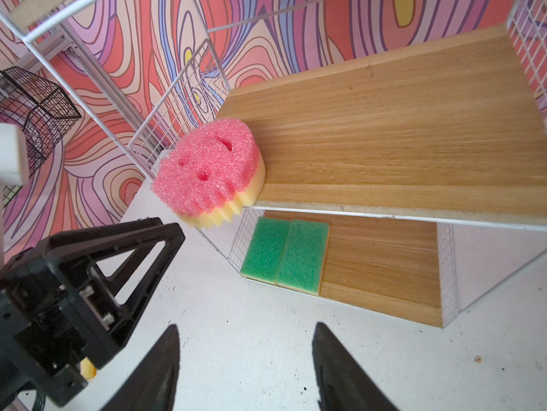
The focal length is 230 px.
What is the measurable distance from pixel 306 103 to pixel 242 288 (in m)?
0.323

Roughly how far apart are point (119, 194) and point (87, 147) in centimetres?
15.9

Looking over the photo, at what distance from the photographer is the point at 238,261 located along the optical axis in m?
0.470

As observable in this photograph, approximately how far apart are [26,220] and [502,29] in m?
0.859

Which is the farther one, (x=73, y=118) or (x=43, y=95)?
(x=73, y=118)

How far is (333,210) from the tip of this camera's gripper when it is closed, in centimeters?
11.9

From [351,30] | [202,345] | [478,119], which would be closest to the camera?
[478,119]

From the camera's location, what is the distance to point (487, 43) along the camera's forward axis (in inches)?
8.97

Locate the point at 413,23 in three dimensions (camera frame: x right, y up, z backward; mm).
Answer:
(235, 290, -427)

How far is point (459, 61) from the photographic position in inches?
8.97

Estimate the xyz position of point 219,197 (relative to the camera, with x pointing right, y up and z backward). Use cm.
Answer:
(-4.7, 0.7, -19.4)

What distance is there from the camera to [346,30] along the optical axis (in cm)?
45.7

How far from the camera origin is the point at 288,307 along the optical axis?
1.307 ft

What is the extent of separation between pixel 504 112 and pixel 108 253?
0.925 feet

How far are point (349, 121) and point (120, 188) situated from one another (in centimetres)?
74.8

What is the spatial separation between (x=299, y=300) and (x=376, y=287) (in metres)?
0.119

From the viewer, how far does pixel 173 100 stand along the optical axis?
65.5 cm

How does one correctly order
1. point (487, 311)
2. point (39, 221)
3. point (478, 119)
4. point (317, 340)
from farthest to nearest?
point (39, 221) > point (487, 311) > point (478, 119) > point (317, 340)

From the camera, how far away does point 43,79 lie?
48.1 centimetres

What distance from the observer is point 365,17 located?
1.428 ft

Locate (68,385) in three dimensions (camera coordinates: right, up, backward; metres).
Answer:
(-0.107, -0.088, -0.107)

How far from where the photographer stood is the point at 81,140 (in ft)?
1.921

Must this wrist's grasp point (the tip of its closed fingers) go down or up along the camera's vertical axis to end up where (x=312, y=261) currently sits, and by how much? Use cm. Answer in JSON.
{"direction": "down", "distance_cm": 3.6}

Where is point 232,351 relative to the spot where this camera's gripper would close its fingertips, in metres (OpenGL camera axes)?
(-0.059, -0.179, -0.288)

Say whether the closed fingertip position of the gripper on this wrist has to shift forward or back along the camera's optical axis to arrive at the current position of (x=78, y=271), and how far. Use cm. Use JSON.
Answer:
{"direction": "forward", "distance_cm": 2.1}

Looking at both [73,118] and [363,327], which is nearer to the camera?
[363,327]

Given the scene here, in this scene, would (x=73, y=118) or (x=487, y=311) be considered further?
(x=73, y=118)
